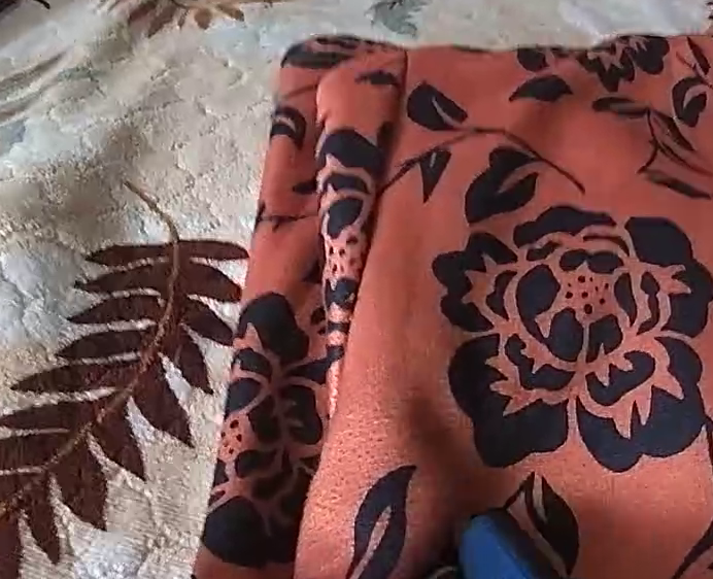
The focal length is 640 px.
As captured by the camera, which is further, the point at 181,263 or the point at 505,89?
the point at 181,263

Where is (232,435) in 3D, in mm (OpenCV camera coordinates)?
(-29, 35, 147)

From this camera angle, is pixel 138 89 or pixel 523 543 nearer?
pixel 523 543

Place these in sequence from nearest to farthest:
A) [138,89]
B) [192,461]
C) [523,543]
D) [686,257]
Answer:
1. [523,543]
2. [686,257]
3. [192,461]
4. [138,89]

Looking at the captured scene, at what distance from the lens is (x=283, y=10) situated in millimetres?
358

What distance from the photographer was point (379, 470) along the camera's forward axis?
4.80 inches

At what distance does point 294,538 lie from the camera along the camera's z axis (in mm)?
137

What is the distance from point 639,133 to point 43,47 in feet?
1.085

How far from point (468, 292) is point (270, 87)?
0.656 ft

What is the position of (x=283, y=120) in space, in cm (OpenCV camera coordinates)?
(-2.4, -5.9, 21.6)

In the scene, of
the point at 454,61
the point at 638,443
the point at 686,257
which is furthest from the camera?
the point at 454,61

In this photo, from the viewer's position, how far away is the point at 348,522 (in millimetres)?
117

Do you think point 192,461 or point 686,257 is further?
point 192,461

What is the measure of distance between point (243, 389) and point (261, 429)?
0.011 meters

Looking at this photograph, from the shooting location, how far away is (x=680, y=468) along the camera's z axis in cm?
12.5

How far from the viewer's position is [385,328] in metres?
0.141

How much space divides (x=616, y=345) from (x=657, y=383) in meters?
0.014

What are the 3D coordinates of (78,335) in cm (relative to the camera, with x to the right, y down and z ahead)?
(-9.4, 1.5, 19.9)

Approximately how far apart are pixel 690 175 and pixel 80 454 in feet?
0.685

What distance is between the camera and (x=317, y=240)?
18.4cm

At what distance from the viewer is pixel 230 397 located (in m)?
0.154

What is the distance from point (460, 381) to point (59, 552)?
4.73 inches

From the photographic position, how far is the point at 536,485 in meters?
0.122
